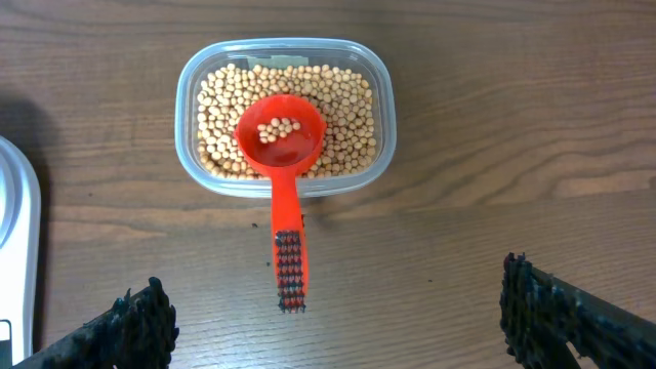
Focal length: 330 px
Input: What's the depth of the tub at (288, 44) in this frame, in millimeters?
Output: 254 mm
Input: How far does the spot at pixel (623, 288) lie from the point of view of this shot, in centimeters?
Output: 31.3 cm
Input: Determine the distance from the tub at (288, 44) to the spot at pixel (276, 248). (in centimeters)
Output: 15.3 cm
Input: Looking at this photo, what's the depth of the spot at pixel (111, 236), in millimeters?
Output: 287 mm
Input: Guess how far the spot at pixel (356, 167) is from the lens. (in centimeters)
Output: 26.4 cm
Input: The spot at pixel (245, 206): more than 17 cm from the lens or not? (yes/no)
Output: yes
